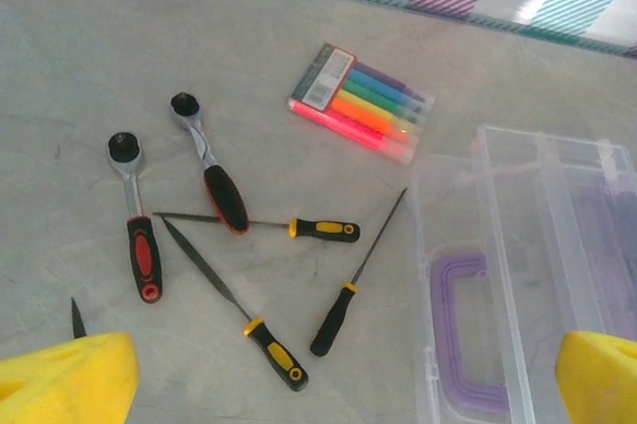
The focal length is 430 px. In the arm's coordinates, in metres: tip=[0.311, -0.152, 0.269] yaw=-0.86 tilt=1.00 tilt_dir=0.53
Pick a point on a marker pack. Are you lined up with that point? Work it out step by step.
Marker pack: at (351, 97)
Going straight down, the gripper lands at: (253, 416)
Offset right in the image ~ 0.068 m
Offset up in the image ~ 0.287 m
Image right, in the arm's axes = (cos(yaw), sin(yaw)) = (cos(-0.86), sin(-0.86)) = (0.652, -0.758)
Image up, in the arm's axes = (-sin(yaw), cos(yaw)) = (0.758, 0.652)
Move = offset right * image right + offset up * image up = 0.068 * (0.652, -0.758) + 0.287 * (0.758, 0.652) = (0.262, 0.136) m
Target = tip + move = (0.311, -0.152) + (0.262, 0.136) = (0.573, -0.016) m
Length of the move = sqrt(0.262**2 + 0.136**2) = 0.295 m
Lined up (within 0.02 m)? 0.295 >= 0.02, so no
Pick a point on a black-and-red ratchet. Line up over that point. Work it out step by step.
Black-and-red ratchet: at (122, 146)
Going straight down, the gripper lands at: (253, 416)
Offset right in the image ~ -0.128 m
Offset up in the image ~ 0.197 m
Image right, in the arm's axes = (cos(yaw), sin(yaw)) = (cos(-0.86), sin(-0.86)) = (0.652, -0.758)
Image up, in the arm's axes = (-sin(yaw), cos(yaw)) = (0.758, 0.652)
Move = offset right * image right + offset up * image up = -0.128 * (0.652, -0.758) + 0.197 * (0.758, 0.652) = (0.066, 0.225) m
Target = tip + move = (0.311, -0.152) + (0.066, 0.225) = (0.377, 0.073) m
Length of the move = sqrt(0.066**2 + 0.225**2) = 0.234 m
Lined up before the move (within 0.02 m)? 0.234 >= 0.02, so no
